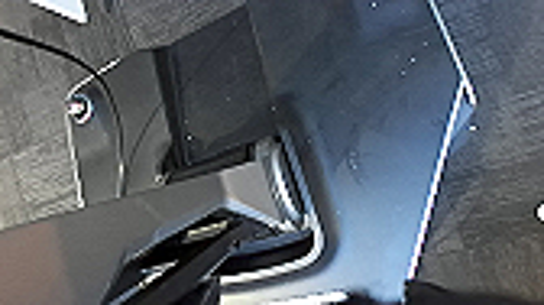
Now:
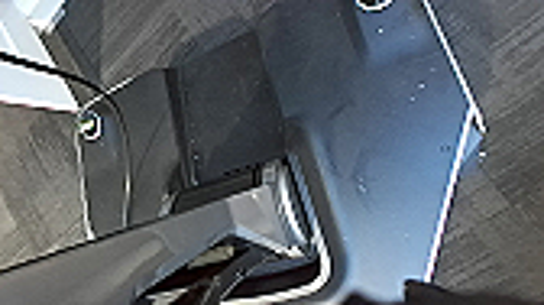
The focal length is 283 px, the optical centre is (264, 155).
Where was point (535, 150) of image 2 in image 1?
[507, 208]
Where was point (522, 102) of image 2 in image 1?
[516, 161]
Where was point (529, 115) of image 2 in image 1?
[516, 175]
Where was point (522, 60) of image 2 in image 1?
[534, 121]
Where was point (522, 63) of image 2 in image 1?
[532, 124]
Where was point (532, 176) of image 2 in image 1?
[494, 230]
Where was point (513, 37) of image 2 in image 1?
[535, 96]
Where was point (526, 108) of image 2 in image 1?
[516, 168]
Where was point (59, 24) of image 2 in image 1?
out of view
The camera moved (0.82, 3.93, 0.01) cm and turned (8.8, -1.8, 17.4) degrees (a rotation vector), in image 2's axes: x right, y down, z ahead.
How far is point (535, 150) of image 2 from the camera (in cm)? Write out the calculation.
Same point in image 1: (507, 208)
Lens distortion: small
Without the rotation = (507, 208) rotated by (-8.8, 1.8, -17.4) degrees = (540, 174)
Parallax in y = 174 - 150 = 24 px
Pixels from centre = 174 - 155 = 19 px
Depth = (focal length × move down - pixels from centre × move ahead) / parallax = (283 × 3.93 - 19 × 0.01) / 24 = (1112.19 - 0.19) / 24 = 1112 / 24 = 46.3 cm
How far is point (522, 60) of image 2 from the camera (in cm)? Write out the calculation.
Same point in image 1: (534, 121)
Lens distortion: small
Without the rotation = (534, 121) rotated by (-8.8, 1.8, -17.4) degrees = (527, 83)
Parallax in y = 83 - 60 = 23 px
Pixels from centre = 83 - 155 = -72 px
Depth = (focal length × move down - pixels from centre × move ahead) / parallax = (283 × 3.93 - (-72) × 0.01) / 23 = (1112.19 - (-0.72)) / 23 = 1112.91 / 23 = 48.4 cm
